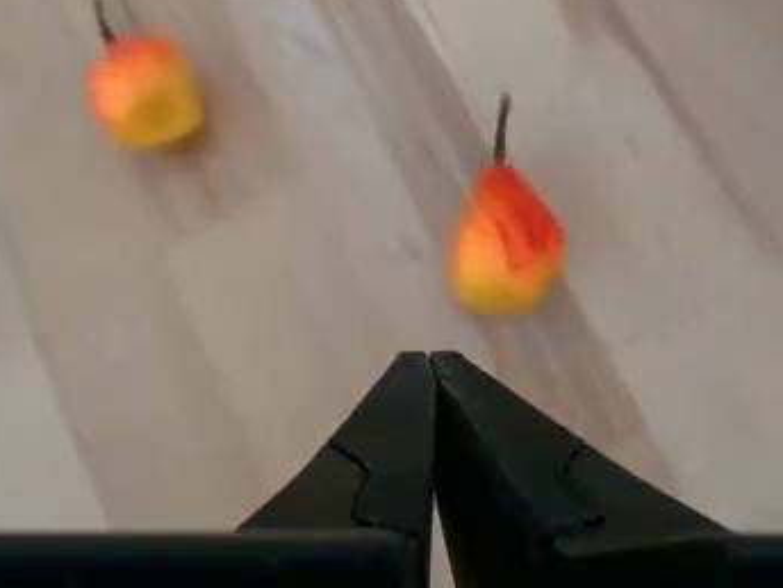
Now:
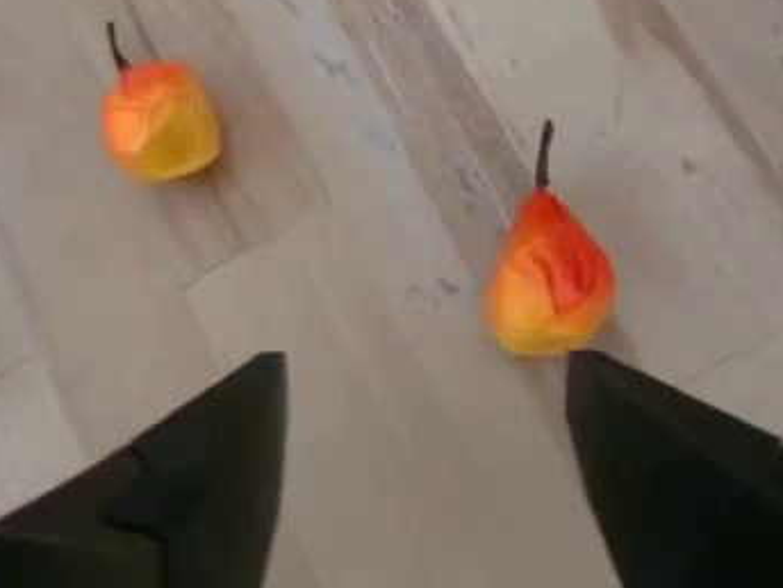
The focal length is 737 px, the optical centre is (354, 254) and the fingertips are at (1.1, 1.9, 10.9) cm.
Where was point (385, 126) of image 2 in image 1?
[357, 101]
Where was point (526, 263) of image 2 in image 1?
[485, 224]
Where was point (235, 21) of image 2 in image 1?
[219, 3]
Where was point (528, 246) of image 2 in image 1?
[486, 211]
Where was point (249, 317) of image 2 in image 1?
[226, 282]
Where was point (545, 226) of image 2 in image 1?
[502, 194]
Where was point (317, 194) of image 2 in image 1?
[292, 164]
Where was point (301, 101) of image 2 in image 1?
[278, 77]
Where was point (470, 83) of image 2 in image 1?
[435, 61]
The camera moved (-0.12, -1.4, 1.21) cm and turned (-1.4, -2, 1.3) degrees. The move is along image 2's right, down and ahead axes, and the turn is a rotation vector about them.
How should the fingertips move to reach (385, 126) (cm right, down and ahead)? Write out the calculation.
Same point in image 1: (357, 101)
Lens distortion: small
With the camera's turn undone = (357, 101) rotated by (1.4, 2, -1.3) degrees = (379, 82)
Disparity in y = 82 − 126 = -44 px
Pixels from centre = 82 − 254 = -172 px
Depth = (focal length × move down − pixels from centre × move ahead) / disparity = (737 × (-1.4) − (-172) × 1.21) / (-44) = (-1031.8 − (-208.12)) / (-44) = -823.68 / (-44) = 18.7 cm
Right of the camera = (x − centre x) × depth / focal length = (385 − 354) × 18.7 / 737 = 0.8 cm
Down from the camera = (y − centre y) × depth / focal length = (126 − 254) × 18.7 / 737 = -3.2 cm
Offset = (right, down, depth) − fingertips = (0.8, -3.2, 18.7) − (1.1, 1.9, 10.9) = (-0.3, -5.1, 7.8) cm
Between the fingers? no
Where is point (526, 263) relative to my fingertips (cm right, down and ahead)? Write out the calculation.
Same point in image 1: (485, 224)
Lens distortion: small
With the camera's turn undone = (485, 224) rotated by (1.4, 2, -1.3) degrees = (511, 202)
Disparity in y = 202 − 263 = -61 px
Pixels from centre = 202 − 254 = -52 px
Depth = (focal length × move down − pixels from centre × move ahead) / disparity = (737 × (-1.4) − (-52) × 1.21) / (-61) = (-1031.8 − (-62.92)) / (-61) = -968.88 / (-61) = 15.9 cm
Right of the camera = (x − centre x) × depth / focal length = (526 − 354) × 15.9 / 737 = 3.7 cm
Down from the camera = (y − centre y) × depth / focal length = (263 − 254) × 15.9 / 737 = 0.2 cm
Offset = (right, down, depth) − fingertips = (3.7, 0.2, 15.9) − (1.1, 1.9, 10.9) = (2.6, -1.7, 5.0) cm
Between the fingers? no
